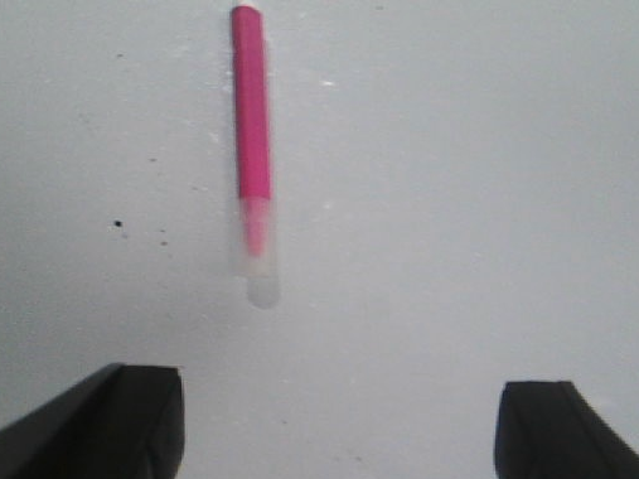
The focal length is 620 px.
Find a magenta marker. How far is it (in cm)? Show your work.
Pixel: (255, 194)
Endpoints: (236, 141), (268, 140)
Span in the image = sqrt((268 - 236)**2 + (141 - 140)**2) = 32 px
True span ~ 1.6 cm
Depth = focal length * true span / span in the image = 620 * 1.6 / 32 = 31.0 cm
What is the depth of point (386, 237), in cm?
29.3
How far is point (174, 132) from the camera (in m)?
0.299
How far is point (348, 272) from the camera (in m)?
0.290
